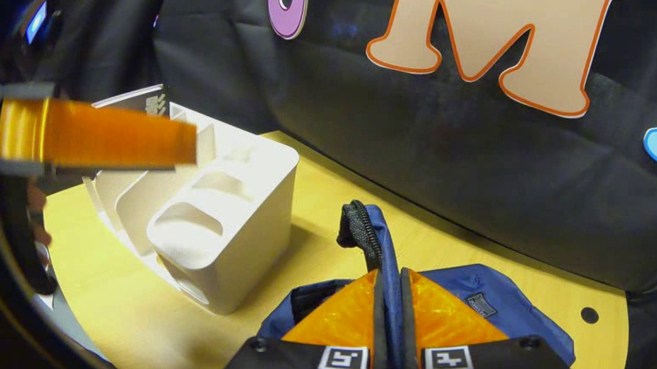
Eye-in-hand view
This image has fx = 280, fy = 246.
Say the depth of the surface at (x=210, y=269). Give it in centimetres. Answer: 26.5 cm.
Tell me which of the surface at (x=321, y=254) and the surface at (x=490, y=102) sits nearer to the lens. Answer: The surface at (x=490, y=102).
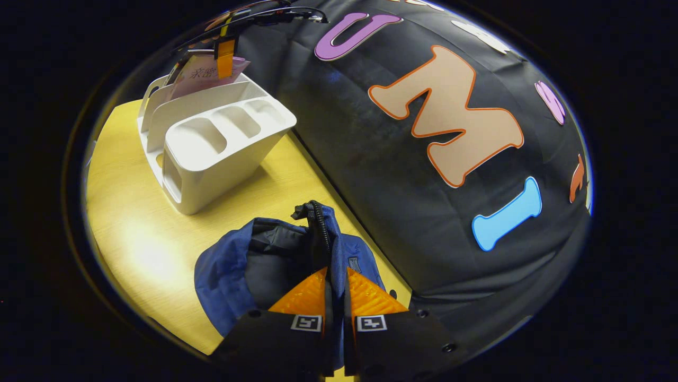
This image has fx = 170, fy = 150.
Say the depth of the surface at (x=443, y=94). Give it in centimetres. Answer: 28.3 cm.
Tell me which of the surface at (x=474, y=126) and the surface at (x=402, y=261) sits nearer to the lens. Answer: The surface at (x=474, y=126).
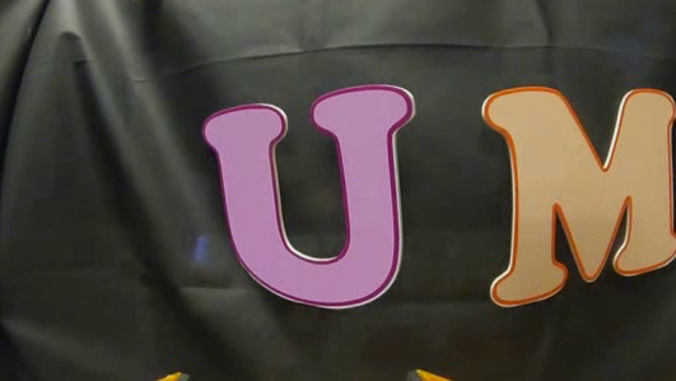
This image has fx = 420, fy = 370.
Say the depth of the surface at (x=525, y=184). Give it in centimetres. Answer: 46.6 cm.
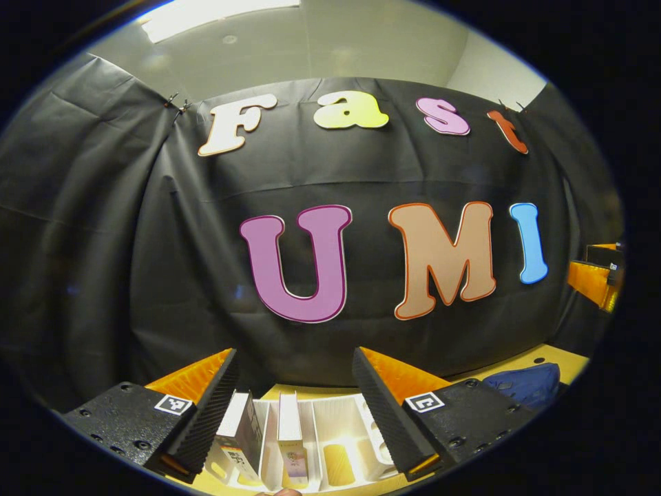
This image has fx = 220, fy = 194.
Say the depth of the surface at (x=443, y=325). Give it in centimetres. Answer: 50.2 cm.
